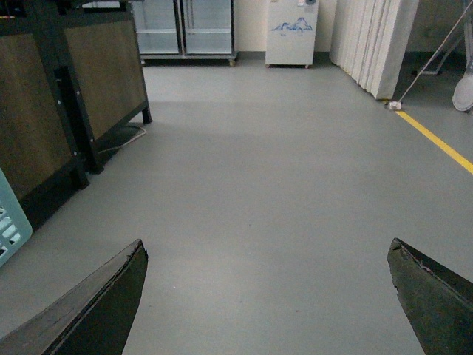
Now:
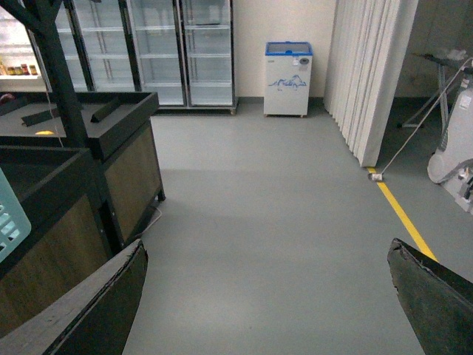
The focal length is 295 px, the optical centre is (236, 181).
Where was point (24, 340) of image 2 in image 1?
on the gripper
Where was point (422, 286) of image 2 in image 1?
on the gripper
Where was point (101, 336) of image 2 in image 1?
on the gripper
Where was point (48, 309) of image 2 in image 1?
on the gripper
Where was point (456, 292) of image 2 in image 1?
on the gripper
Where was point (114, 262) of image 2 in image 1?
on the gripper
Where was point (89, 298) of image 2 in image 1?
on the gripper
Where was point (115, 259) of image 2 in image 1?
on the gripper
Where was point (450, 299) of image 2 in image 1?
on the gripper
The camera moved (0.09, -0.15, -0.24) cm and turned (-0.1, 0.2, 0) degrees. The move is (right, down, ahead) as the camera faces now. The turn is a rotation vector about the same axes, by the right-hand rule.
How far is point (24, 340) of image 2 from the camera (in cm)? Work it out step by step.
In image 1: it moves with the camera, so can't triangulate
Depth ≈ 6.0 cm
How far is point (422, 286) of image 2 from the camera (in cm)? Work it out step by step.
In image 1: it moves with the camera, so can't triangulate
Depth ≈ 8.2 cm
